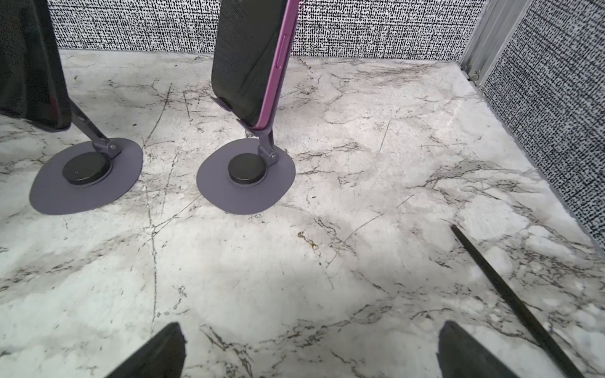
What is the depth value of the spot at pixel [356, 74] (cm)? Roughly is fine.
34 centimetres

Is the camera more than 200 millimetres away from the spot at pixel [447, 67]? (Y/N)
Y

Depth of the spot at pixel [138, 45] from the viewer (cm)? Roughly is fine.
40 centimetres

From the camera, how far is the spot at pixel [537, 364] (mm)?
148 millimetres

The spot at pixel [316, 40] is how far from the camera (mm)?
396 millimetres

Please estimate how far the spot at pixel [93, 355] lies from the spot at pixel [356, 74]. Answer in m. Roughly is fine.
0.36 metres

